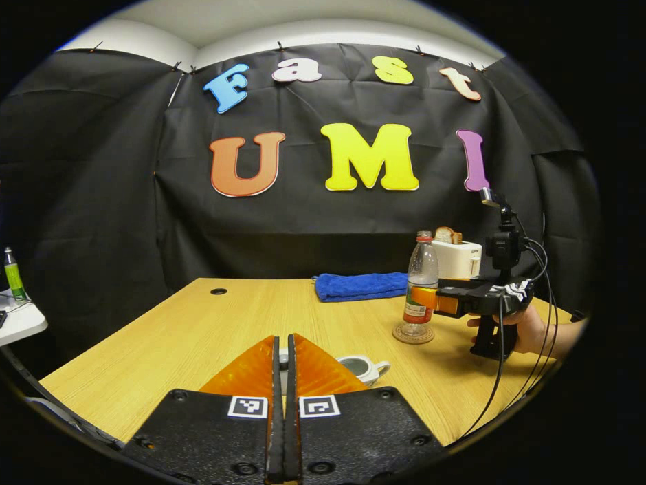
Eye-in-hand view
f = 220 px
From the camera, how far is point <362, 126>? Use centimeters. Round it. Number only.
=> 72
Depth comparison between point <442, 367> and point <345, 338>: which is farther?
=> point <345, 338>
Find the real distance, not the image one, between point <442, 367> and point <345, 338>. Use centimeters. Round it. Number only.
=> 20
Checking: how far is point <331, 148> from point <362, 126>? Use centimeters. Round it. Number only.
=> 17
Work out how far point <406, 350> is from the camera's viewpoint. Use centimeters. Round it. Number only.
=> 33
